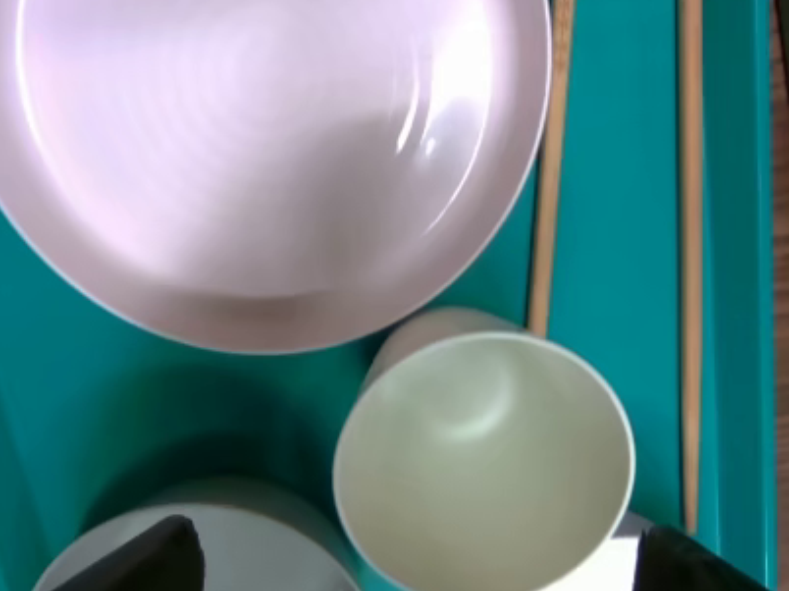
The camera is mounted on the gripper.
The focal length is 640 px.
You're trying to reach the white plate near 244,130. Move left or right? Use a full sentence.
With the gripper as reference, the white plate near 244,130 sits to the left.
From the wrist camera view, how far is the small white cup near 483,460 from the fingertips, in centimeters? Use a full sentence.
From the fingertips, the distance to the small white cup near 483,460 comes to 14.3 centimeters.
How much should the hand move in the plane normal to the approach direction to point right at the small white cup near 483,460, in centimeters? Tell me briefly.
The gripper should go 2.3 centimeters right and 7.6 centimeters down.
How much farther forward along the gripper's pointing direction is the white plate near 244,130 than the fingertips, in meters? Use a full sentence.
Projected onto the approach axis, the distance from the fingertips to the white plate near 244,130 comes to 0.156 meters.
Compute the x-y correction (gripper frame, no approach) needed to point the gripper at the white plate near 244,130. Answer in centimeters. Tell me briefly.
Move 6.1 centimeters left and 3.6 centimeters up.
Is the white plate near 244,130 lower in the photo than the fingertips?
No.
